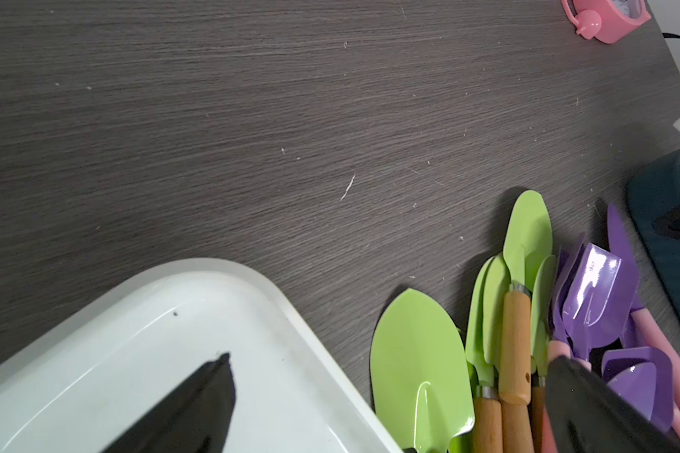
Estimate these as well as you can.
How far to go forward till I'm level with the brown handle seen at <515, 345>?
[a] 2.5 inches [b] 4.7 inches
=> b
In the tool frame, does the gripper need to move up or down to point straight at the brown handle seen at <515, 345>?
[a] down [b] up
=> a
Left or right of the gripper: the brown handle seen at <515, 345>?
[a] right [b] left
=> a
